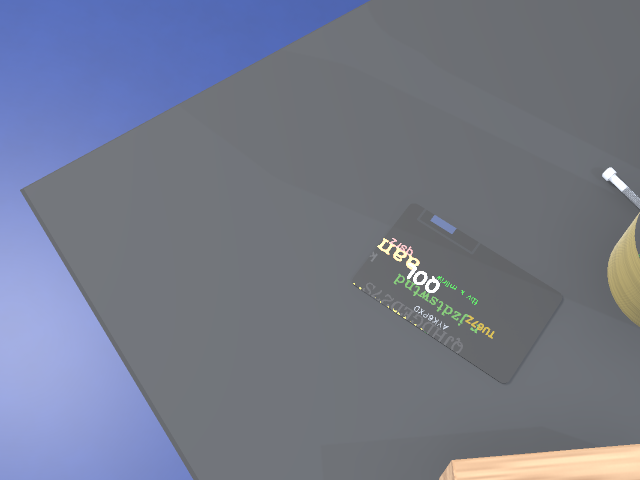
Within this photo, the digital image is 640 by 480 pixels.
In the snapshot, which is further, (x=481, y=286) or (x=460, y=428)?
(x=481, y=286)

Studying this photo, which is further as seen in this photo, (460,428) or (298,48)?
(298,48)

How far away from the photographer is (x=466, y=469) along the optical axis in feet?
1.068

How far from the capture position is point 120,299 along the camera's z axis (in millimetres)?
402

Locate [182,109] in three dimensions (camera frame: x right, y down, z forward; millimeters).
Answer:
(-72, -69, 448)

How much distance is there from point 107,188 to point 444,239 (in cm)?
17.0

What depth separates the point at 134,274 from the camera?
0.408 metres

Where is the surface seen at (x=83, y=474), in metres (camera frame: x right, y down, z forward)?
(-0.291, 0.288, 1.046)

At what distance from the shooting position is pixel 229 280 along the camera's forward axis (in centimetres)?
40.6

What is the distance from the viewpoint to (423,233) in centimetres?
41.6

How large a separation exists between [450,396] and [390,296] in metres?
0.054

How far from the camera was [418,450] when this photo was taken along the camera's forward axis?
0.371m

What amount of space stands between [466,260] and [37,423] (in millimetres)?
820

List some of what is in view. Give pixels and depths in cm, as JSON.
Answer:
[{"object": "bolt", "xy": [621, 185], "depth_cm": 42.2}]

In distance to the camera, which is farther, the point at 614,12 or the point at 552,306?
the point at 614,12

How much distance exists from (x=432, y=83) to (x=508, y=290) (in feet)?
0.404

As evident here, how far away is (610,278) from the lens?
402mm

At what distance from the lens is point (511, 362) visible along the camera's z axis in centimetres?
38.7
